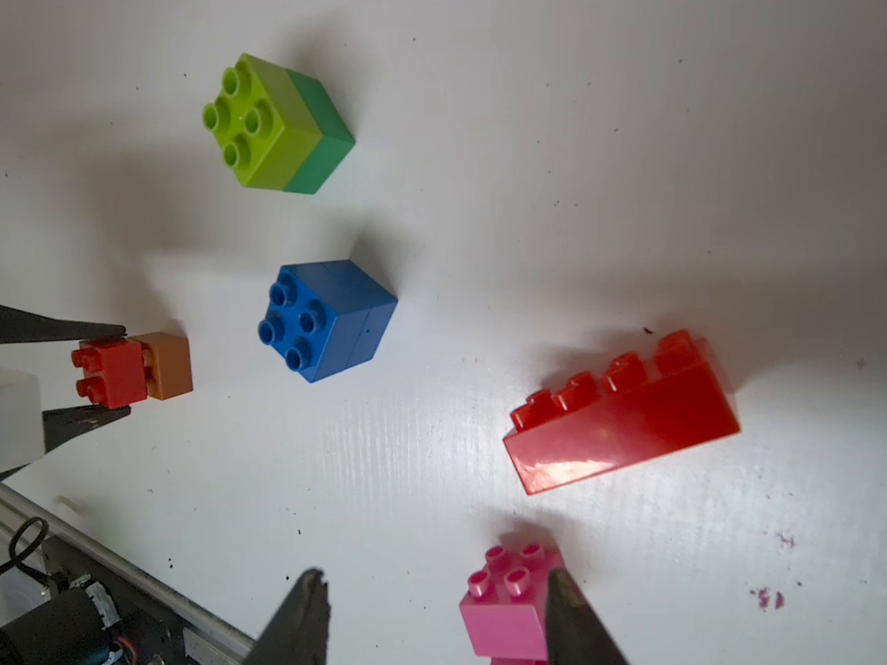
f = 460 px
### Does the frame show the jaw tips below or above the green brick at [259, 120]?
below

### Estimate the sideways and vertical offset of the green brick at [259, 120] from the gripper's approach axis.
6.4 cm to the left, 8.1 cm up

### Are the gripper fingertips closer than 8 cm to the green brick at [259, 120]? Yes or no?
no

